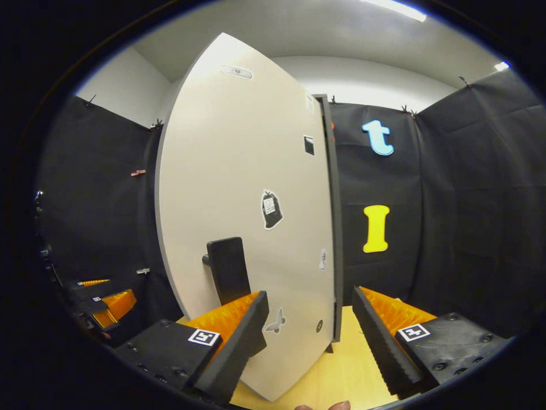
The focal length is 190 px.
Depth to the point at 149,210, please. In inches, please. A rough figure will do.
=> Its depth is about 32 in.
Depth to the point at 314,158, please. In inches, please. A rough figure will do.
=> Its depth is about 15 in.
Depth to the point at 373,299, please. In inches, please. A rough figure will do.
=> Its depth is about 4 in.
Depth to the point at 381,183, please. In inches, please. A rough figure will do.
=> Its depth is about 38 in.
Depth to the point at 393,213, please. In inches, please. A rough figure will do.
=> Its depth is about 38 in.
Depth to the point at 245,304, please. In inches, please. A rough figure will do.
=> Its depth is about 5 in.
